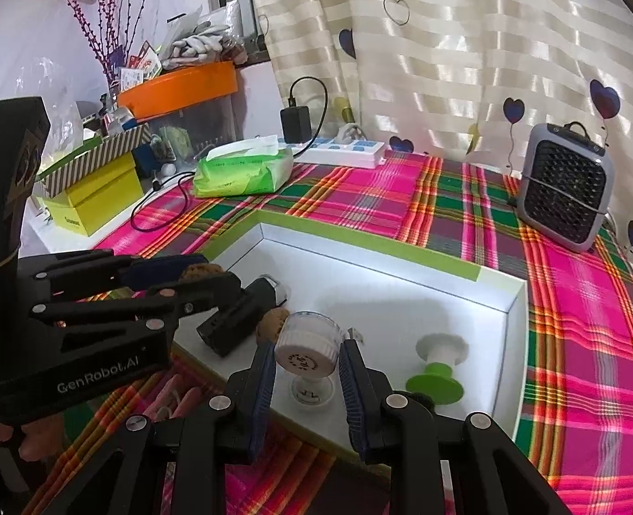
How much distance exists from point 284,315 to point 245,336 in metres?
0.04

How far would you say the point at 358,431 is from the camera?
0.07 metres

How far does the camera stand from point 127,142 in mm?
378

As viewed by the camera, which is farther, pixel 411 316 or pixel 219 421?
pixel 411 316

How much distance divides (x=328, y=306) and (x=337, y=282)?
0.084 ft

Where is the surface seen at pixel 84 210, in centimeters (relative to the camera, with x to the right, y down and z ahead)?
(-38.2, -8.7, 34.4)

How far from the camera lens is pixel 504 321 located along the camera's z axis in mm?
174

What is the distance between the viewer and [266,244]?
0.28m

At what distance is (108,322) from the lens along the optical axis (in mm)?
88

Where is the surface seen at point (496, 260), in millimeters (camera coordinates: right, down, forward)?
(174, 0, 232)

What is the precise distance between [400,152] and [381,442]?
503 millimetres

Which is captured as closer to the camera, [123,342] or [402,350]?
[123,342]

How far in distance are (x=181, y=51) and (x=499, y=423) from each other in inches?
25.66

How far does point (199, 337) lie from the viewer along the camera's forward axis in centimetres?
19.0

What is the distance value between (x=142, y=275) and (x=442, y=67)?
1.591 feet

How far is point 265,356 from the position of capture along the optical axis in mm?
102

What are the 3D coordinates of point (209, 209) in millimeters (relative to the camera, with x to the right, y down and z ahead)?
(-142, -66, 356)

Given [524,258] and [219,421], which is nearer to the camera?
[219,421]

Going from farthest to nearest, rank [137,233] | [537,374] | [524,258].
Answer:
[137,233] → [524,258] → [537,374]

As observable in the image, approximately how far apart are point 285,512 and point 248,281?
17.9 centimetres

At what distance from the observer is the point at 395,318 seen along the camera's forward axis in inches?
7.53

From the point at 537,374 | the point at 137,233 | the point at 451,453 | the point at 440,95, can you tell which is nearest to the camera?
the point at 451,453

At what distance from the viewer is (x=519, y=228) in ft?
0.89
